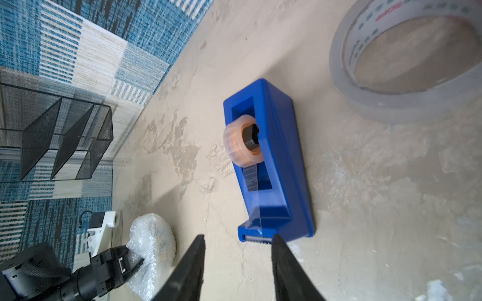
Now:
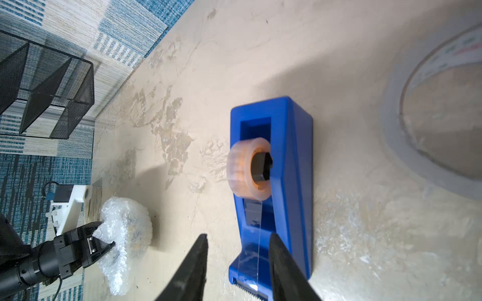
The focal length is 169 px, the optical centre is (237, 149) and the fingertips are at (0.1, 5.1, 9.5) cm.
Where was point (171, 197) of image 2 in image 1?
[186, 204]
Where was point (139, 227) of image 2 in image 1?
[164, 237]
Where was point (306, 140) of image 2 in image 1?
[287, 114]
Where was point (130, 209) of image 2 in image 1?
[156, 220]
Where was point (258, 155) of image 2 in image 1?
[247, 128]
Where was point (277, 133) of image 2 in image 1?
[258, 106]
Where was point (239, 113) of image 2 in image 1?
[229, 103]
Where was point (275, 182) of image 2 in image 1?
[263, 142]
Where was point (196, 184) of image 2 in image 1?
[207, 186]
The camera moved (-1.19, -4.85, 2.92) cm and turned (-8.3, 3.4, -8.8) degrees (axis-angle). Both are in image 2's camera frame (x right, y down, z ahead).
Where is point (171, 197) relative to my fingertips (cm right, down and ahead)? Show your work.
Same point in image 1: (186, 204)
Lens distortion: small
With the camera's turn undone = (186, 204) rotated by (8.3, -3.4, 8.8) degrees = (171, 170)
Disparity in y = 170 - 197 = -27 px
Pixels from centre = 170 - 149 = 21 px
Depth = (focal length * move down - pixels from centre * move ahead) / disparity = (169 * (-4.85) - 21 * 2.92) / (-27) = (-819.65 - 61.32) / (-27) = -880.97 / (-27) = 32.6 cm
Right of the camera ≈ -12.7 cm
Down from the camera ≈ 8.6 cm
From the fingertips = (right, down, depth) - fingertips = (-12.7, 8.6, 32.6) - (0.1, 5.1, 9.5) = (-12.8, 3.5, 23.1) cm
If I closed now, would that point be between the fingertips? no
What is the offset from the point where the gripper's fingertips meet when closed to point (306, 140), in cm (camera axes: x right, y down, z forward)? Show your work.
Same point in image 1: (287, 114)
Lens distortion: small
With the camera's turn undone = (287, 114) rotated by (8.3, -3.4, 8.8) degrees = (285, 96)
Disparity in y = 96 - 140 = -44 px
Pixels from centre = 96 - 149 = -53 px
Depth = (focal length * move down - pixels from centre * move ahead) / disparity = (169 * (-4.85) - (-53) * 2.92) / (-44) = (-819.65 - (-154.76)) / (-44) = -664.89 / (-44) = 15.1 cm
Right of the camera = (x - centre x) * depth / focal length = (306 - 237) * 15.1 / 169 = 6.2 cm
Down from the camera = (y - centre y) * depth / focal length = (140 - 149) * 15.1 / 169 = -0.8 cm
From the fingertips = (right, down, depth) - fingertips = (6.2, -0.8, 15.1) - (0.1, 5.1, 9.5) = (6.1, -5.9, 5.6) cm
If I closed now, would that point be between the fingertips? no
